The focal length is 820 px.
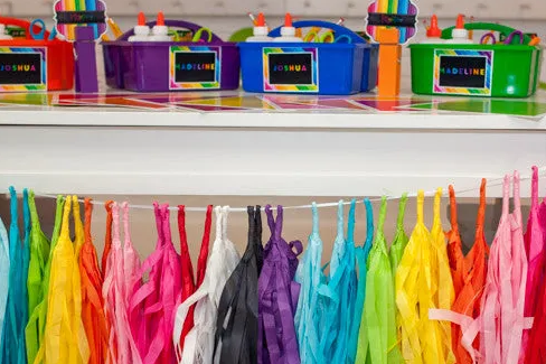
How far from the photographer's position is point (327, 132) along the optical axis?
1438 mm

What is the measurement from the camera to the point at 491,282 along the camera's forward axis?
4.65 ft

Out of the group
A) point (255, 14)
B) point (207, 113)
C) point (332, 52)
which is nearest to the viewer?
point (207, 113)

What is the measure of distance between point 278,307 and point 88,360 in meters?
0.35

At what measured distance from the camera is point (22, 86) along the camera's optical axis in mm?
1750

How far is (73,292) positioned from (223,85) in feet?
2.02

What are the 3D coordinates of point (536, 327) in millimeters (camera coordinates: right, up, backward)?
(469, -259, -1444)

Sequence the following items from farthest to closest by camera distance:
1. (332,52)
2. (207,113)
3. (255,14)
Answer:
(255,14), (332,52), (207,113)

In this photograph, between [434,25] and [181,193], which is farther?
[434,25]

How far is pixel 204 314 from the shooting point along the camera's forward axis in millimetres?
1422

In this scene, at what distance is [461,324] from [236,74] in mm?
781

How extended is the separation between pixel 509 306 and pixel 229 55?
810 mm

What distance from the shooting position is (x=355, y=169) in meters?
1.46

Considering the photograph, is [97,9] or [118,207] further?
[97,9]

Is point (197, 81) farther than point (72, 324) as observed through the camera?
Yes

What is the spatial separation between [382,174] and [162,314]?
457mm

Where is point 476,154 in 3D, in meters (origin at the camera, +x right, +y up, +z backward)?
(0.36, 0.05, -1.45)

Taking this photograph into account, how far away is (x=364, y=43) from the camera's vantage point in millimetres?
1800

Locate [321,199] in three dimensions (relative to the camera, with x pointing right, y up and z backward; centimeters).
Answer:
(19, -7, -323)

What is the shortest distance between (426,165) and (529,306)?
1.02 feet

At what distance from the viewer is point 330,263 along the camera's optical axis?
1431mm

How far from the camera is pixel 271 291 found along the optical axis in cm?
141

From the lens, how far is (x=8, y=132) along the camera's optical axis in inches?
56.9
